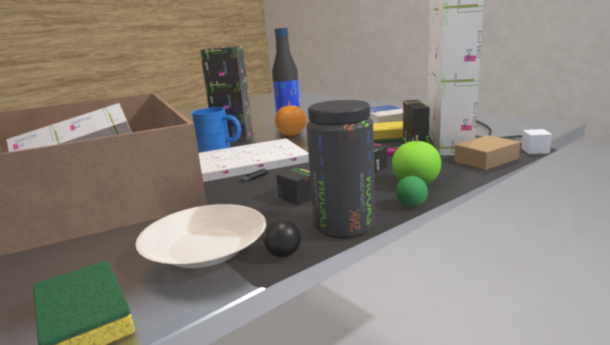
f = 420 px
Input: For the ball near (282, 238) and the plate near (201, 235), whose distance to the camera is larger?
Output: plate
Input: Is the bottle near (284, 72) in excess of 1200 mm from the lens? Answer yes or no.
Output: no
Input: please estimate depth for the surface at (380, 298)
I need it in mm.
Output: 1613
Input: Find the depth of the sponge near (82, 308). I need it in mm.
Output: 349
Input: Checking: how far is the surface at (290, 102) from my camera right now? I need it in mm.
Output: 983
